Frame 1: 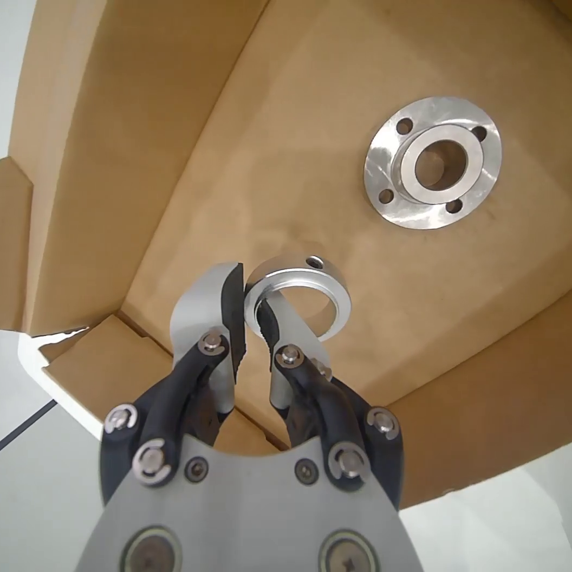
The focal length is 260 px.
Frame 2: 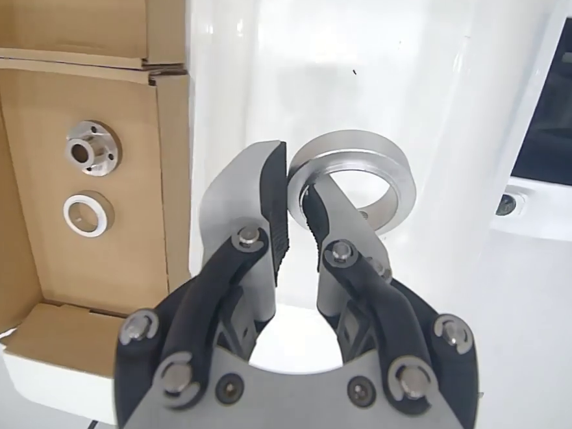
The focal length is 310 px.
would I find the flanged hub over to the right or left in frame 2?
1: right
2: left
2: left

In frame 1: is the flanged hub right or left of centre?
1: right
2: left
1: right

